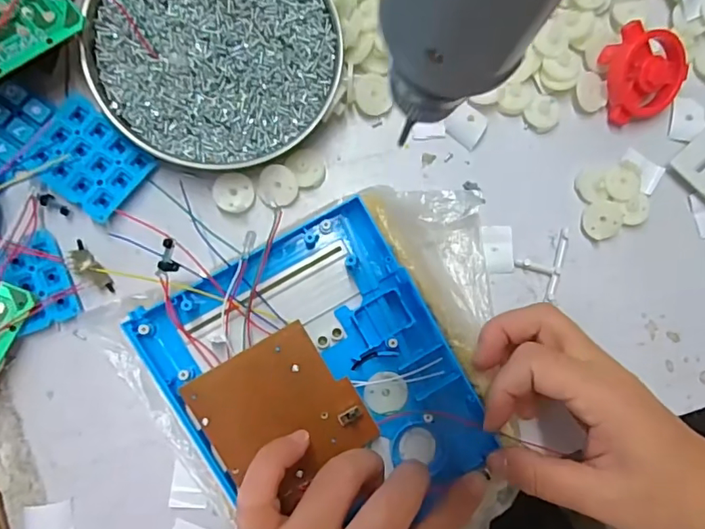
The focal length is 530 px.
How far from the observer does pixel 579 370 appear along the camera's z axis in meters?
0.234

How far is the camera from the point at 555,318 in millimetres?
259

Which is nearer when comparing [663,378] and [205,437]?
[205,437]

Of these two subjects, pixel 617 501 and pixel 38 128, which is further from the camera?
pixel 38 128

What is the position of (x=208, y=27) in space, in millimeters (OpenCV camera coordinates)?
(-80, -133, 327)

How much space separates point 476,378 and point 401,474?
6.5 centimetres

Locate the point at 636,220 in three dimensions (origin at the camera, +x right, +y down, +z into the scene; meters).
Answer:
(0.179, -0.027, 0.317)

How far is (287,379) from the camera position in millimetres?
270

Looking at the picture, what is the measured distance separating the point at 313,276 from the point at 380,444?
9.7 centimetres

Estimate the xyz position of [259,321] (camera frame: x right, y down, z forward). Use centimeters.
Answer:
(-4.6, 3.0, 27.4)

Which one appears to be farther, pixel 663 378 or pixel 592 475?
pixel 663 378

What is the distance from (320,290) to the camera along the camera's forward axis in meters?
0.282

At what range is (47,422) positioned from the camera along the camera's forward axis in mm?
312

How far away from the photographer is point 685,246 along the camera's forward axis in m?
0.318

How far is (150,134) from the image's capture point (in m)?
0.317

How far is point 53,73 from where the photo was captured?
0.333 metres

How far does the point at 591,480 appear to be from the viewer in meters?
0.228

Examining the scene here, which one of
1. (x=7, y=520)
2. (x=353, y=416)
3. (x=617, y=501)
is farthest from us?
(x=7, y=520)

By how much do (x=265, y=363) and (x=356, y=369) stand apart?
0.158 ft

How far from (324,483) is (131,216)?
19.2 centimetres

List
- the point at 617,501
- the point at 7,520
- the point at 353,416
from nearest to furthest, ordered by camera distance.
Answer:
1. the point at 617,501
2. the point at 353,416
3. the point at 7,520

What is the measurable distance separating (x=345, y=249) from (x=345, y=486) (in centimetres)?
12.0

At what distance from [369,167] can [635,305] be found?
18.9 cm
